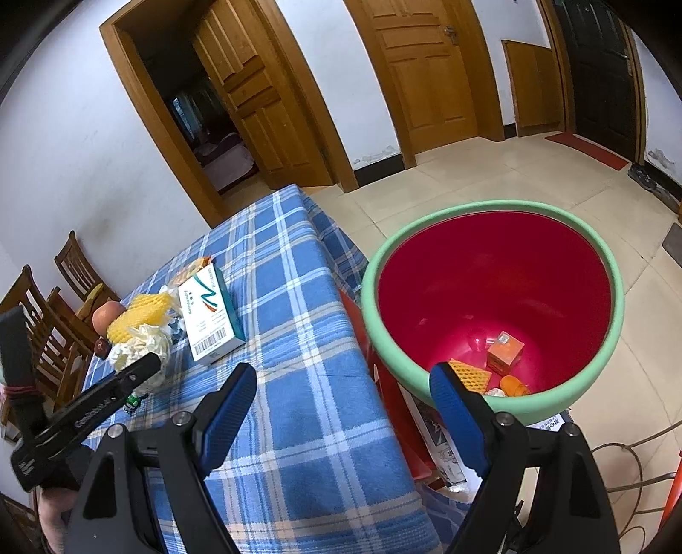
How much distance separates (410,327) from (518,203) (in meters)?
0.207

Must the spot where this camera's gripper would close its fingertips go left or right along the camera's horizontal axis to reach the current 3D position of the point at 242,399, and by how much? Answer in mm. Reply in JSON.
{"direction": "left", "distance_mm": 41}

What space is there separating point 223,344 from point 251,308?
0.174 ft

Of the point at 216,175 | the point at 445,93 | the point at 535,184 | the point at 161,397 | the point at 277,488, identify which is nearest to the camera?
the point at 277,488

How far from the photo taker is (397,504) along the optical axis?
10.0cm

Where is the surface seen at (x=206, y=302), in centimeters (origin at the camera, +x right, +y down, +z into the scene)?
(-12.5, 0.6, 22.0)

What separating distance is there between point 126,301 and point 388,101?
5.395 feet

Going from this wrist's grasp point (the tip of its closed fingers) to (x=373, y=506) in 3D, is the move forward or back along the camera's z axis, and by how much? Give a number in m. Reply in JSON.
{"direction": "back", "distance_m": 0.026}

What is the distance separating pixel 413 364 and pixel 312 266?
13.5 cm

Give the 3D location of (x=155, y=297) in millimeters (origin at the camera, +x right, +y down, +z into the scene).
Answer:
(-221, 1, 254)

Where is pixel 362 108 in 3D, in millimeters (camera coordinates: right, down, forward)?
(126, -1114, 1261)

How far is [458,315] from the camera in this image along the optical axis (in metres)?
0.377

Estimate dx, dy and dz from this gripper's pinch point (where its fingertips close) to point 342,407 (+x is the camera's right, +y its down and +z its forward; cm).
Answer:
(-0.1, 3.1, 2.1)

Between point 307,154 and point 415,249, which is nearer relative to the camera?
point 415,249

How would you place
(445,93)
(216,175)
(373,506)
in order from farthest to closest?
(216,175) → (445,93) → (373,506)

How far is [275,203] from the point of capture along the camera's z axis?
1.313 ft

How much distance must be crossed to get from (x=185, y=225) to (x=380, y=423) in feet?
5.755

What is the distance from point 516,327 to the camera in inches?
13.48

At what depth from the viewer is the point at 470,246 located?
0.298 meters

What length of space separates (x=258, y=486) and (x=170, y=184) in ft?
5.534

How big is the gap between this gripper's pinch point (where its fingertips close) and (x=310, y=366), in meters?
0.055

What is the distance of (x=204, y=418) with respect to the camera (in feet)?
0.235

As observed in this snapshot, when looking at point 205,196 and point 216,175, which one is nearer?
point 205,196

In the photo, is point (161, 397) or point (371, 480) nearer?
point (371, 480)

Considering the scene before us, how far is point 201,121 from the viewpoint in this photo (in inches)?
105.62

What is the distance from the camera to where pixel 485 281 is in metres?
0.327

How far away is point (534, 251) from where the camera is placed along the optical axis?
248 mm
